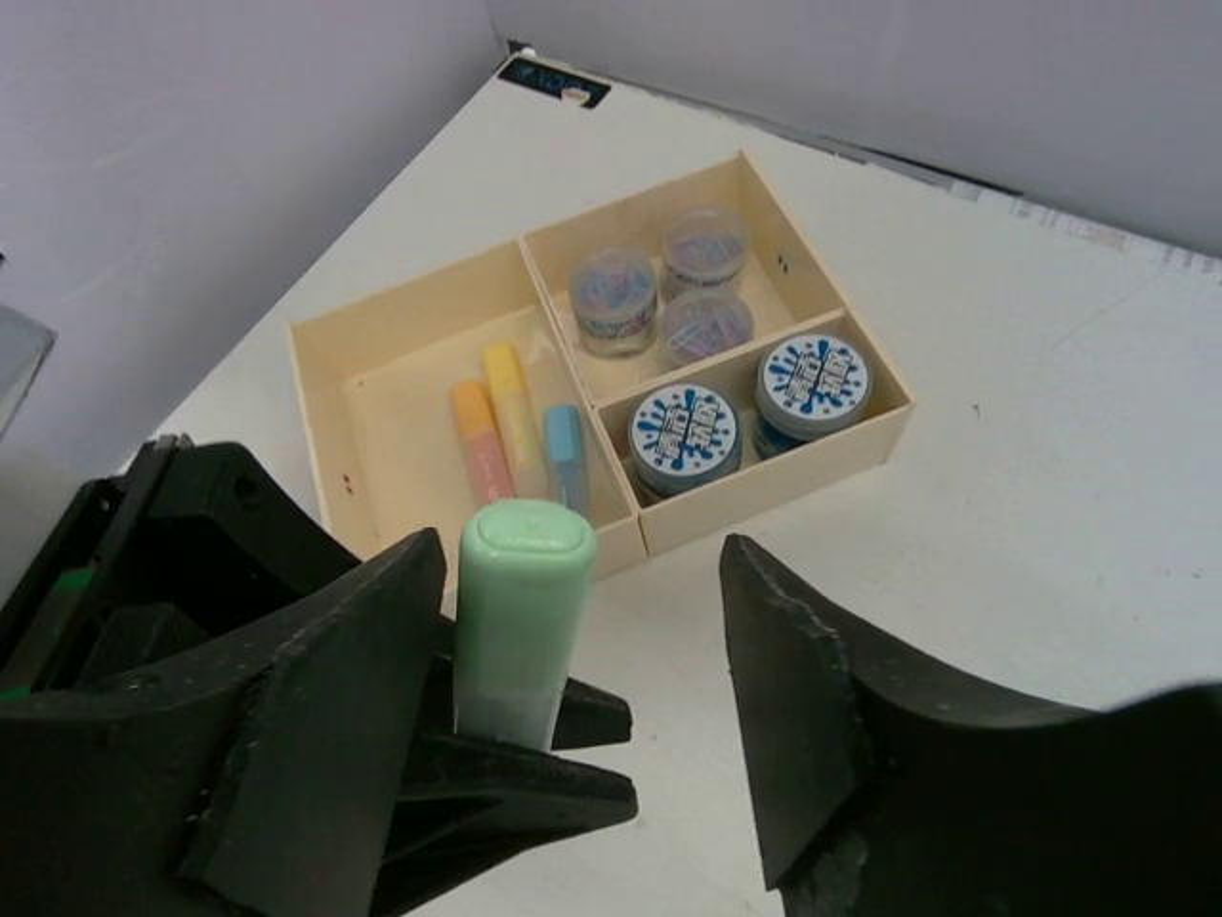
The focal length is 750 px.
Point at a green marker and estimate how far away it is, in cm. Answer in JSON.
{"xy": [527, 549], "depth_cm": 12.4}
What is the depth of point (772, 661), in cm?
10.8
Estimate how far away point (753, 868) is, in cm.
38.6
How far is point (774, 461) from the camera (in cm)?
40.8
